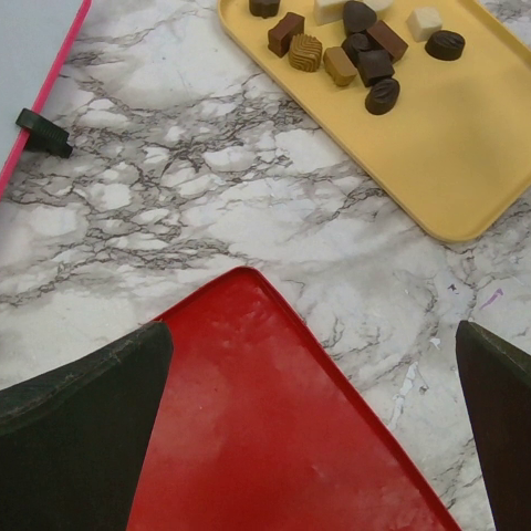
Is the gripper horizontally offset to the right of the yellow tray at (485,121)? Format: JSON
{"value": false}
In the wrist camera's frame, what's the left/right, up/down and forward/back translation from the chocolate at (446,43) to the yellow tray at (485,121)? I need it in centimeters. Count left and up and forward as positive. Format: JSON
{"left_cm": -3.5, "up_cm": -7.2, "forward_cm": -0.2}
